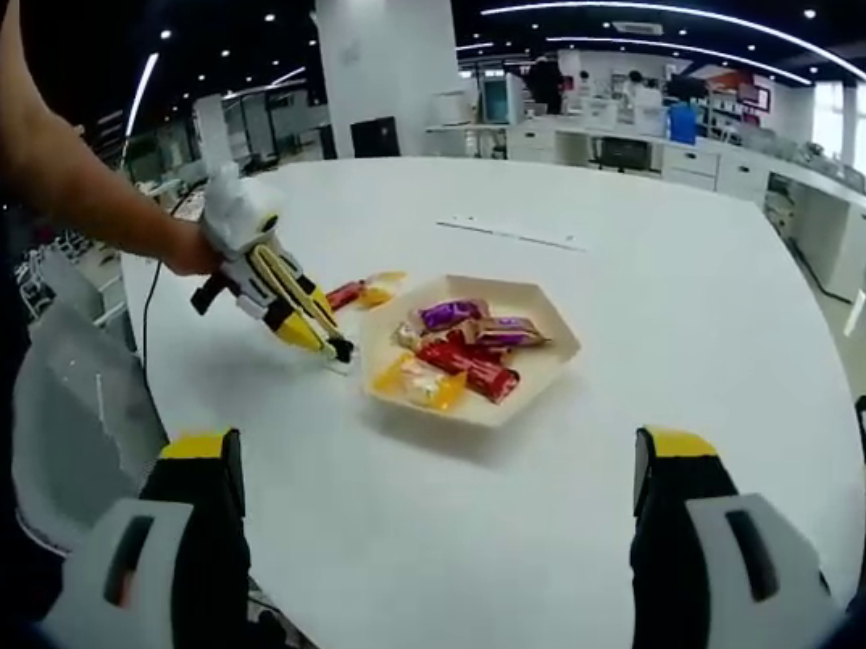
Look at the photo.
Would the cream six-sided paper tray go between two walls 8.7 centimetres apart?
No.

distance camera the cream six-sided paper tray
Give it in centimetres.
Approximately 39 centimetres.

